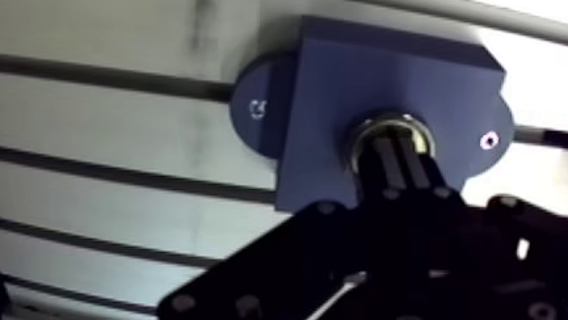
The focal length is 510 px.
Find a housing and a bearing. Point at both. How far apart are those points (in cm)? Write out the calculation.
Housing: pixel (388, 95), depth ≈ 17.5 cm
Bearing: pixel (390, 123), depth ≈ 17.4 cm
Offset in the image plane ≈ 1.0 cm
Depth offset = 17.5 - 17.4 = 0.1 cm
Total distance = sqrt(offset in the image plane^2 + depth offset^2) = sqrt(1.0^2 + 0.1^2) = 1.0 cm
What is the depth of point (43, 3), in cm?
18.0
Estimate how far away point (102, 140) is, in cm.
21.2
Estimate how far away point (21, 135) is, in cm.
21.0
